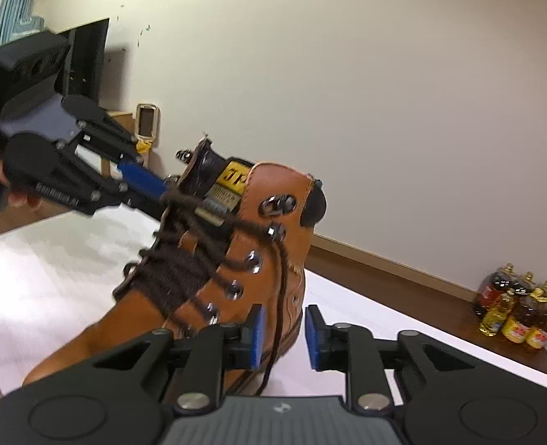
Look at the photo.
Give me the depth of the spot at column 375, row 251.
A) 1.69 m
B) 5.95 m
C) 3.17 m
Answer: A
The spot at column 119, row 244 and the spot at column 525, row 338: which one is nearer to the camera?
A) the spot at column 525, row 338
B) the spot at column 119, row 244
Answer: B
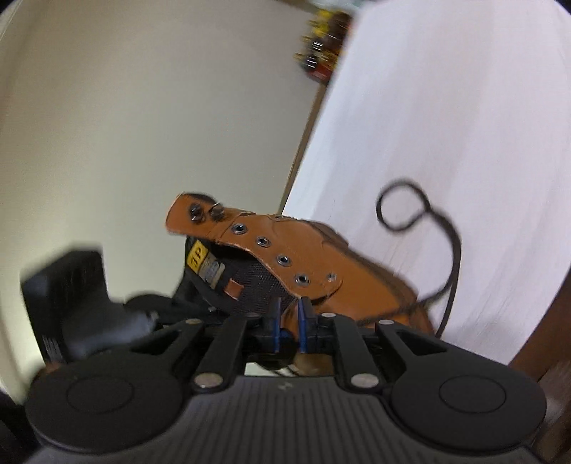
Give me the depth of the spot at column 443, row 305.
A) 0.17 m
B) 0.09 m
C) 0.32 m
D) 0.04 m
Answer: A
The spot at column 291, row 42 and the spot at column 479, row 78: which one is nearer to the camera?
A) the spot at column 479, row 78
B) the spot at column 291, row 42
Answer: A
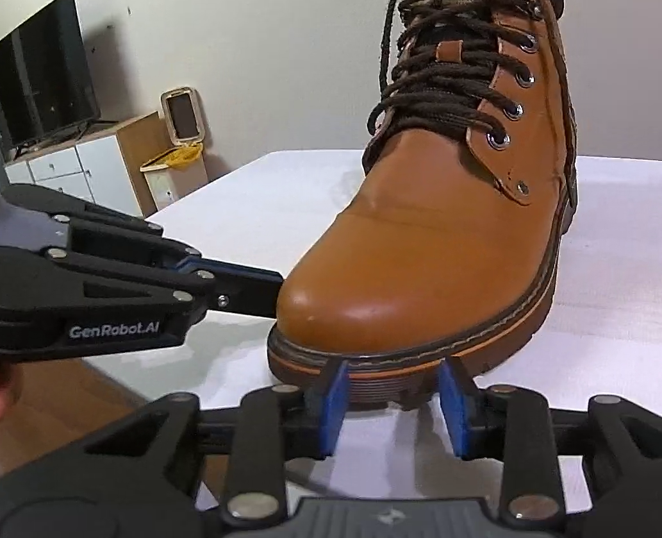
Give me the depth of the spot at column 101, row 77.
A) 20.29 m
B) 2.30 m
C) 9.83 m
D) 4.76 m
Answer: B
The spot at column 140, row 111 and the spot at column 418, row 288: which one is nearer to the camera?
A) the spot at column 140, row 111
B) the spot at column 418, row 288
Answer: B
